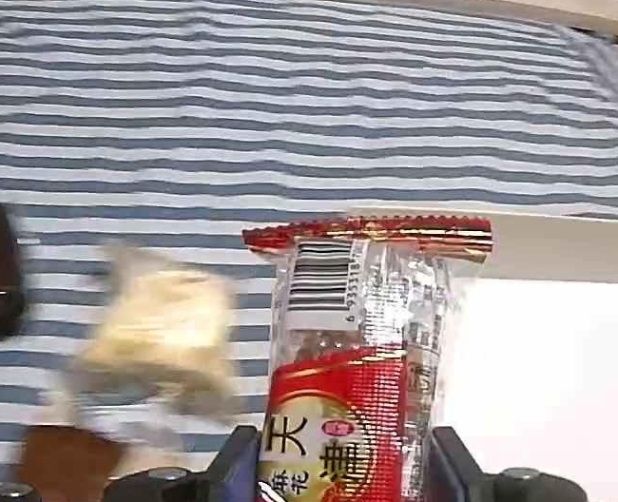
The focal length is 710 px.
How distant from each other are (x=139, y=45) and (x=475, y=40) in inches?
11.62

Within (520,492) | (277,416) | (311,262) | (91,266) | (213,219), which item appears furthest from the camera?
(213,219)

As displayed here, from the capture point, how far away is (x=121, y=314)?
34.1 cm

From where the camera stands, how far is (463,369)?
0.38 m

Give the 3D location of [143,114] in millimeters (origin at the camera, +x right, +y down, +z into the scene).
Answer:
(-115, -94, 477)

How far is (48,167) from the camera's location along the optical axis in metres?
0.43

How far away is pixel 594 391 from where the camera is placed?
0.38m

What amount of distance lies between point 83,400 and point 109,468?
46mm

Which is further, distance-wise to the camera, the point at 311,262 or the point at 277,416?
the point at 311,262

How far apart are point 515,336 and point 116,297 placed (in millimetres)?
225

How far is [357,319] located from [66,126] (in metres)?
0.36

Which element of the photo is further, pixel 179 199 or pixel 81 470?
pixel 179 199

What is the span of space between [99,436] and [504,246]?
0.25 m

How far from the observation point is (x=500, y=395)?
1.218 feet

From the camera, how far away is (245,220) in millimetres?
428

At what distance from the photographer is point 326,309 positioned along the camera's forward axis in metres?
0.16

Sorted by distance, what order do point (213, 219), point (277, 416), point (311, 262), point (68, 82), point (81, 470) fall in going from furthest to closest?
point (68, 82) > point (213, 219) > point (81, 470) > point (311, 262) > point (277, 416)

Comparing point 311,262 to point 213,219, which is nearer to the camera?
point 311,262

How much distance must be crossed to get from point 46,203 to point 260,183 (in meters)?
0.14

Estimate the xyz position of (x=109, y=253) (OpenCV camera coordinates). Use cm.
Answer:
(-11.3, 0.1, 39.4)

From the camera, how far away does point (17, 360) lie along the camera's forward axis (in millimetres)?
337

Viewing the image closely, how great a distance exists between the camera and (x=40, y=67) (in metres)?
0.50

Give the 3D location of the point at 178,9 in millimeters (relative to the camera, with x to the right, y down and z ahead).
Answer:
(-112, -205, 572)
